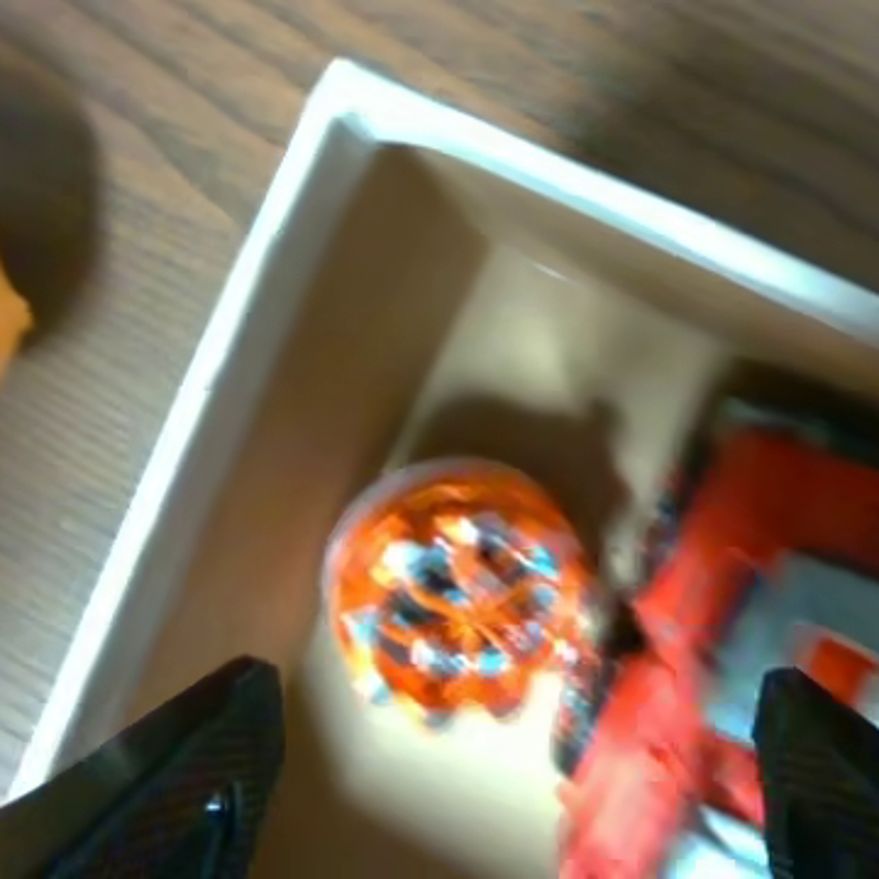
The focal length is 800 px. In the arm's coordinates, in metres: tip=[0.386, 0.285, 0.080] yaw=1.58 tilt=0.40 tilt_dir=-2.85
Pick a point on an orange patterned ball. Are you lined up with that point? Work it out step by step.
Orange patterned ball: pixel (460, 587)
Where the gripper would land: (550, 598)
Offset right in the image ≈ -0.017 m
Offset up in the image ≈ 0.002 m
Image right, in the arm's axes = (cos(yaw), sin(yaw)) = (cos(1.58), sin(1.58)) = (-0.009, 1.000)
Image up, in the arm's axes = (-sin(yaw), cos(yaw)) = (-1.000, -0.009)
Move = offset right · image right + offset up · image up = -0.017 · (-0.009, 1.000) + 0.002 · (-1.000, -0.009) = (-0.002, -0.017) m
New position = tip + move = (0.386, 0.285) + (-0.002, -0.017) = (0.384, 0.268) m
Length of the move = √((-0.002)² + (-0.017)²) = 0.017 m
Lined up (within 0.02 m)? 0.017 < 0.02, so yes
